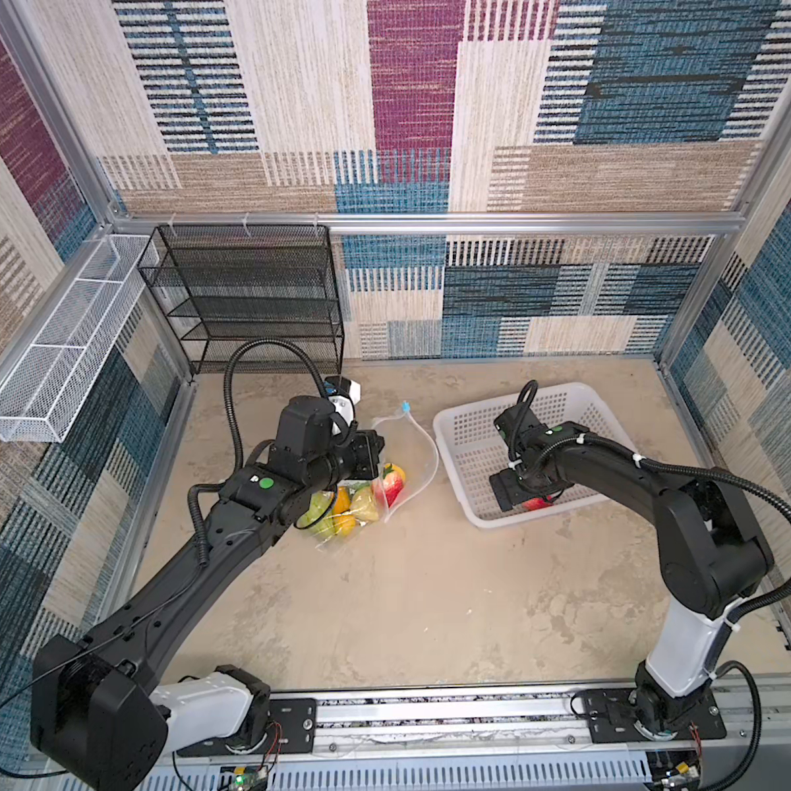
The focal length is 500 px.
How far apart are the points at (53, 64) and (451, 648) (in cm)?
110.5
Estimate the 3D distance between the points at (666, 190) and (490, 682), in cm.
92.7
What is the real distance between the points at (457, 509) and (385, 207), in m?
0.581
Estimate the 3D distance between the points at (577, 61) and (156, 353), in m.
1.001
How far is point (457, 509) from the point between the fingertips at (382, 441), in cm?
19.6
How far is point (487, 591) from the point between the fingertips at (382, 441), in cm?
33.6
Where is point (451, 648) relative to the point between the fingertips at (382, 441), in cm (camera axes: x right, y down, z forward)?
11.1, 34.4, 3.6
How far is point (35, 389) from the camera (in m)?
0.723
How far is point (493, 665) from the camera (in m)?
0.804
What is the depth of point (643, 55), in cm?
76.2
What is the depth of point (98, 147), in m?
0.853
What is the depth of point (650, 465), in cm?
57.6
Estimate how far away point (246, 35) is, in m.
0.728
